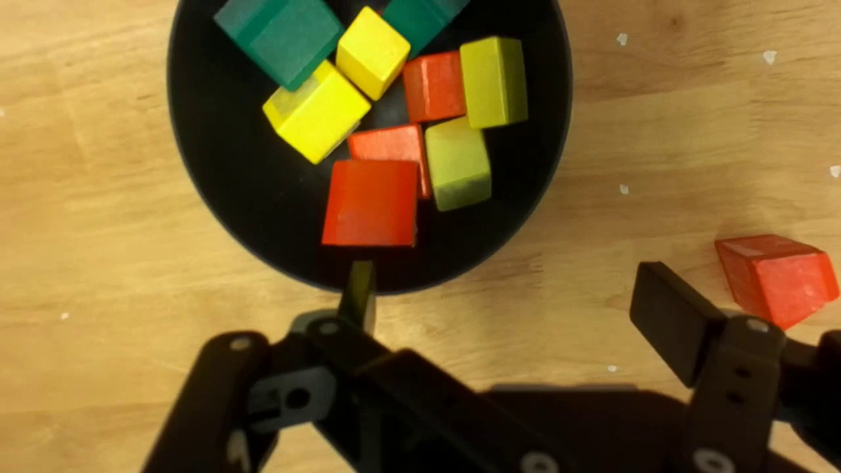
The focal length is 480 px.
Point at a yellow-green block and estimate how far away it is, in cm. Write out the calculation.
Pixel: (493, 81)
Opposite edges: (489, 38), (499, 126)
Apparent size = sqrt((499 - 489)**2 + (126 - 38)**2) = 89 px
Real size ~ 3.7 cm
Distance = focal length * real size / apparent size = 480 * 3.7 / 89 = 20.0 cm
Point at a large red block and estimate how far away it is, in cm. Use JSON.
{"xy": [370, 203], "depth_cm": 22.0}
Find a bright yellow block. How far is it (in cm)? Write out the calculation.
Pixel: (373, 53)
Opposite edges: (345, 32), (398, 75)
Apparent size = sqrt((398 - 345)**2 + (75 - 32)**2) = 68 px
Real size ~ 3.0 cm
Distance = focal length * real size / apparent size = 480 * 3.0 / 68 = 21.2 cm
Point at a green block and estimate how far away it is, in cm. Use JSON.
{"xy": [296, 43], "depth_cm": 21.7}
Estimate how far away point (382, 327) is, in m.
0.30
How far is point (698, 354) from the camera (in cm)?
12.8
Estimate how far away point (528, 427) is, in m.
0.07
